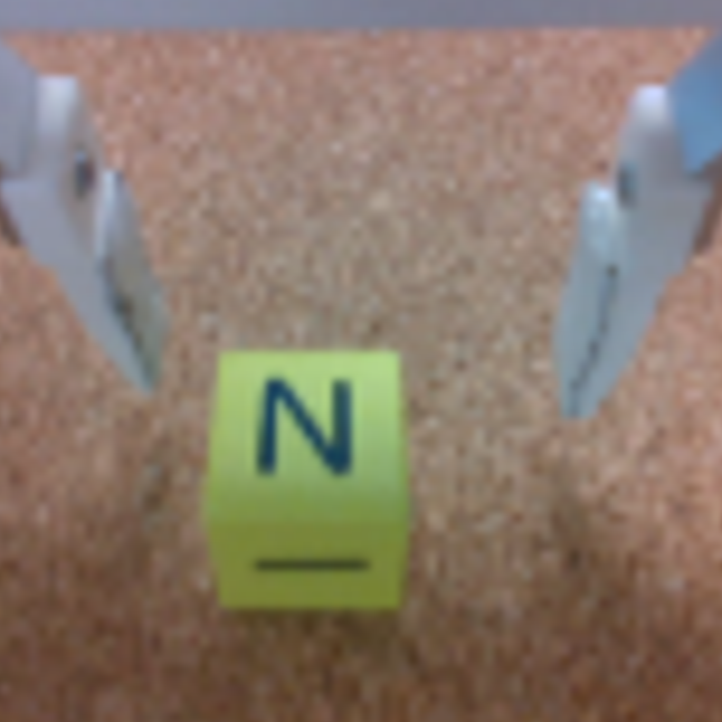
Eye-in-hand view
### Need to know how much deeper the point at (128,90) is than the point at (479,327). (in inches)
The point at (128,90) is farther by 2.1 inches.

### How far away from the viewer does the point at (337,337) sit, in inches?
Close to 9.1 inches.

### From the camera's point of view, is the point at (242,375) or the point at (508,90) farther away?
The point at (508,90) is further.

